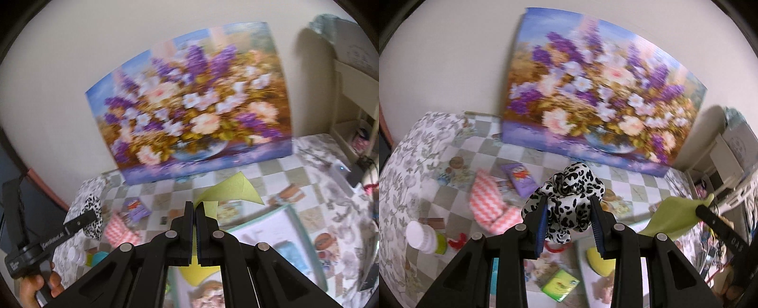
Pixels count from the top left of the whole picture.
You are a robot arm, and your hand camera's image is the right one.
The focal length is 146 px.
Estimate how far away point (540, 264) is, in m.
0.237
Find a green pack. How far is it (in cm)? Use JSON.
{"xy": [560, 285], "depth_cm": 19.9}
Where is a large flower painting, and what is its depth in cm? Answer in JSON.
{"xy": [592, 95], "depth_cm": 32.6}
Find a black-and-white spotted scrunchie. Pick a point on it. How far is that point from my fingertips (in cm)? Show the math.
Where the fingertips would meet: at (567, 200), depth ≈ 13.1 cm
Black-and-white spotted scrunchie: at (572, 185), depth ≈ 11.9 cm
Ahead = object depth - fingertip depth = 11.9 - 13.1 = -1.2 cm
Right of the fingertips ≈ 0.4 cm
Down from the fingertips ≈ -1.6 cm
Distance = √(ahead² + right² + down²) = √((-1.2)² + 0.4² + (-1.6)²) = 2.0 cm
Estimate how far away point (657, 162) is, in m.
0.438
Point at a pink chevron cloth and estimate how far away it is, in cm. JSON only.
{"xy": [488, 204], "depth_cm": 25.1}
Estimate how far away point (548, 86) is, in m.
0.314
